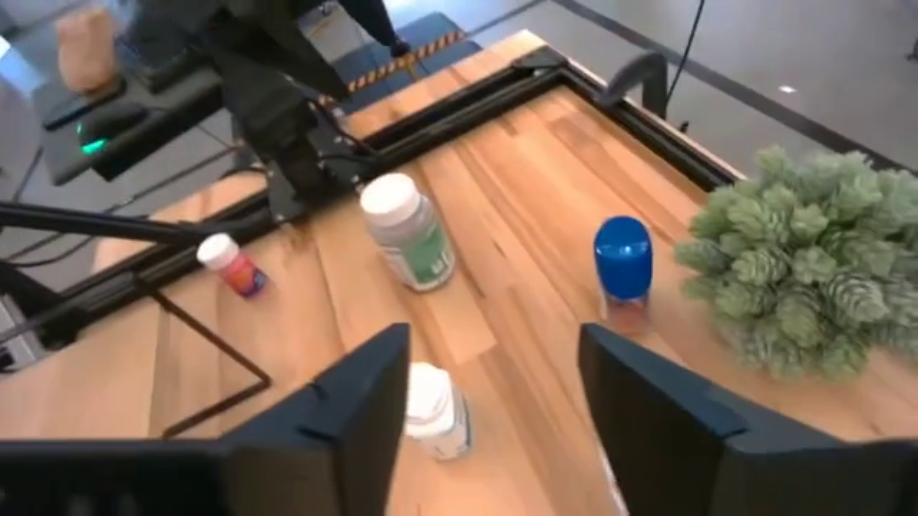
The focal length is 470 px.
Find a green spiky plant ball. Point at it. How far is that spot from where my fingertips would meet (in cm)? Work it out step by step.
Where the fingertips would meet: at (500, 340), depth ≈ 10.9 cm
Green spiky plant ball: at (801, 251), depth ≈ 26.0 cm
Ahead = object depth − fingertip depth = 26.0 − 10.9 = 15.1 cm
Right of the fingertips ≈ 18.5 cm
Down from the fingertips ≈ -2.4 cm
Total distance = √(ahead² + right² + down²) = √(15.1² + 18.5² + (-2.4)²) = 24.0 cm
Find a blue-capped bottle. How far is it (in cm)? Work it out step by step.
Position in the image: (623, 251)
Edges: (598, 275), (651, 275)
Size in pixels = 651 − 598 = 53 px
Real size ≈ 3.6 cm
Distance = focal length × real size / size in pixels = 470 × 3.6 / 53 = 31.9 cm
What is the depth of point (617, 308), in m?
0.352
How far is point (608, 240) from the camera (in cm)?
34.0
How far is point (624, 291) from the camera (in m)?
0.335
